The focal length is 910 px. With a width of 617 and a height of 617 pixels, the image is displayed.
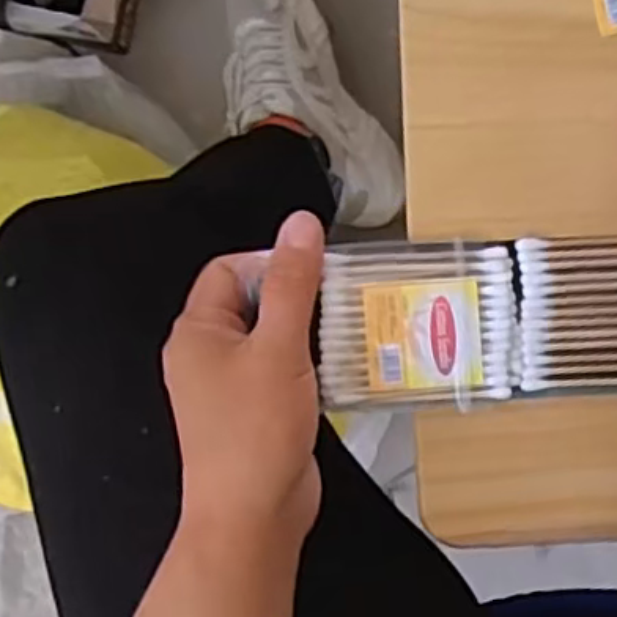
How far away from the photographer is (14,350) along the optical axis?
449 millimetres

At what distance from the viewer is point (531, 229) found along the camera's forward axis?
34.4 centimetres

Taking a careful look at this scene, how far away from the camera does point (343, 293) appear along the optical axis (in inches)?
13.51

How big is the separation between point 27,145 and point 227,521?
0.50m

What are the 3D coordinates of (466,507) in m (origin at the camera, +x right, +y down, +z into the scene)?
(0.063, 0.079, 0.349)

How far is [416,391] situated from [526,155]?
0.10 metres

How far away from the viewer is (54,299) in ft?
1.54

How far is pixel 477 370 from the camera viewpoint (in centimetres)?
33.8

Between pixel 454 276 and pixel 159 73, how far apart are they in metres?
0.66

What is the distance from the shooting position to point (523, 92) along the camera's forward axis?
35.0 centimetres

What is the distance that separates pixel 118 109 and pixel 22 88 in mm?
96

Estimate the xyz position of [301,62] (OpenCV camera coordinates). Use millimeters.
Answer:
(-2, -210, 807)

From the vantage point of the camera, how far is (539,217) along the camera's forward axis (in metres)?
0.34

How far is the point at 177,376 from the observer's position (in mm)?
343

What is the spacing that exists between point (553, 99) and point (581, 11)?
3.4 cm

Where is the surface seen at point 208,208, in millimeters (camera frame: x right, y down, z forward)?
(-60, -61, 586)

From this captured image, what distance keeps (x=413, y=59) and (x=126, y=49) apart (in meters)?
0.64

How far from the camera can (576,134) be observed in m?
0.35
